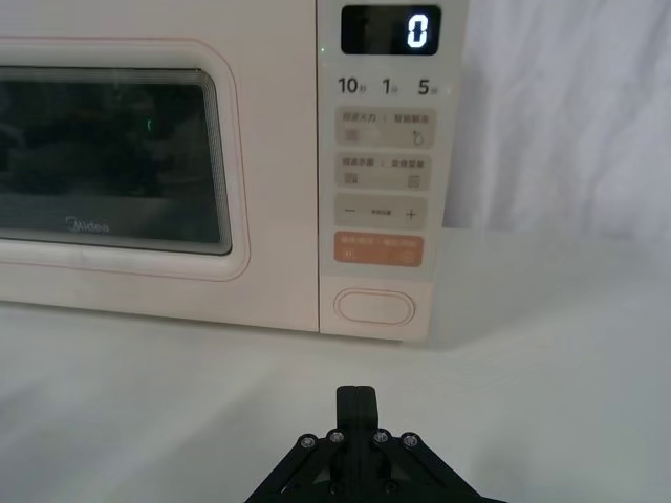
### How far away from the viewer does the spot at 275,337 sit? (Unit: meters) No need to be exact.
0.33

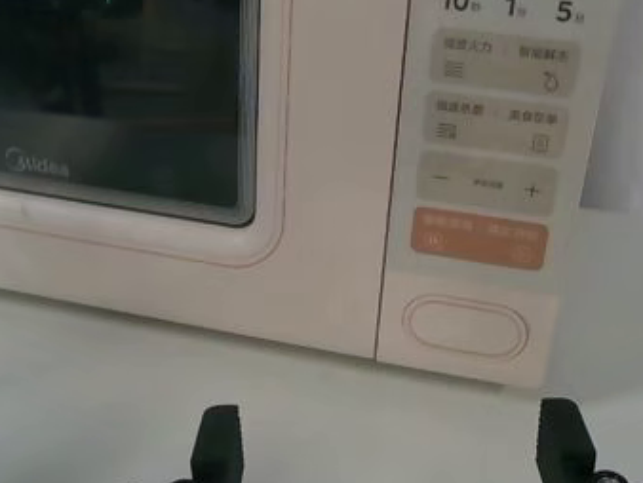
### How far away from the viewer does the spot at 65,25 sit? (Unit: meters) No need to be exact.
0.34

